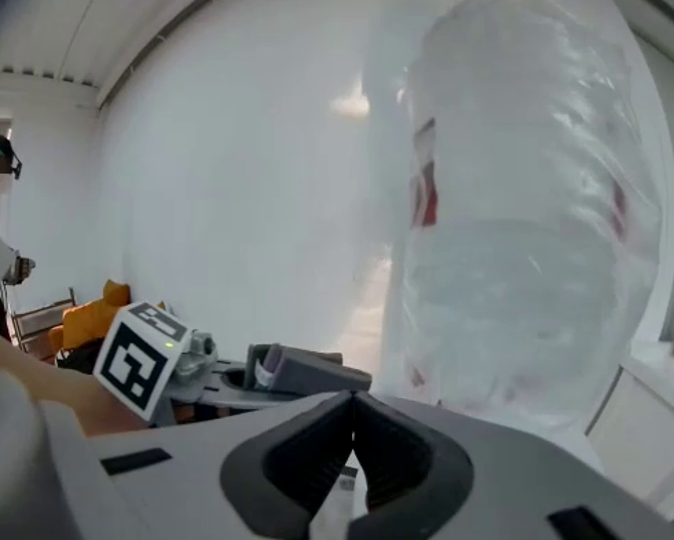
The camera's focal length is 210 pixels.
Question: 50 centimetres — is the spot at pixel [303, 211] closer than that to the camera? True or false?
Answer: false

